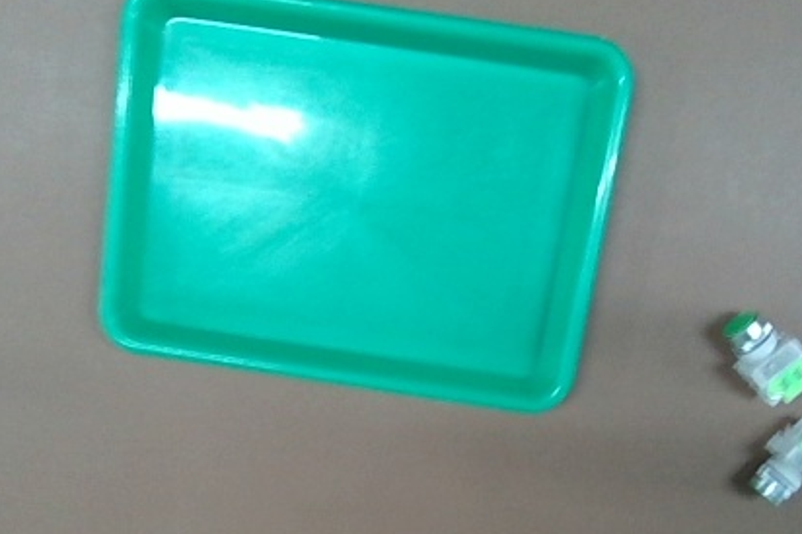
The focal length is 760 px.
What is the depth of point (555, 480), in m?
0.567
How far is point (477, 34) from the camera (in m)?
0.487
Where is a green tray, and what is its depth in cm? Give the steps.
Location: (364, 191)
Opposite edges: (111, 161), (605, 230)
Apparent span = √((605 − 111)² + (230 − 161)²) = 499 px
Actual span ≈ 33.8 cm
Distance = focal length × actual span ÷ apparent span = 760 × 33.8 ÷ 499 = 51.5 cm
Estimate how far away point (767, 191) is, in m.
0.520
